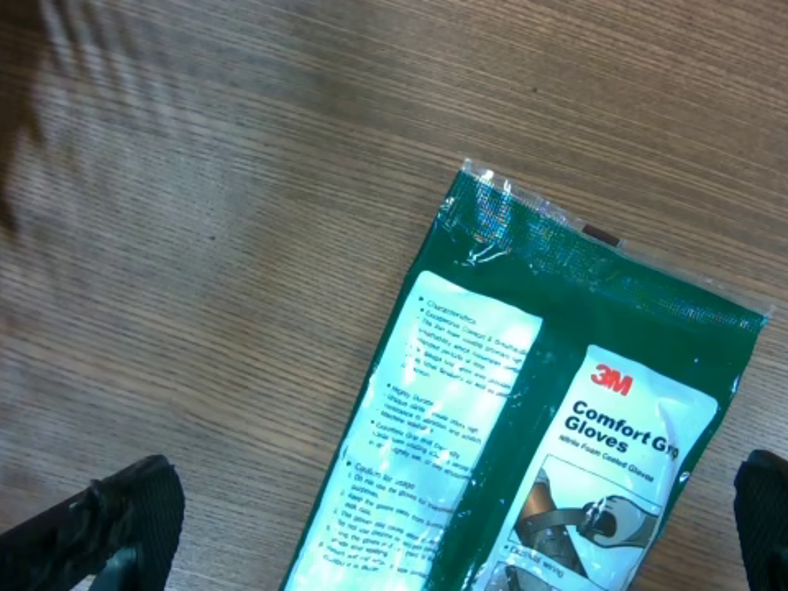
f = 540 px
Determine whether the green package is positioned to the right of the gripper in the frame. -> yep
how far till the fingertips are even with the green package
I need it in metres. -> Roughly 0.105 meters ahead of the tips.
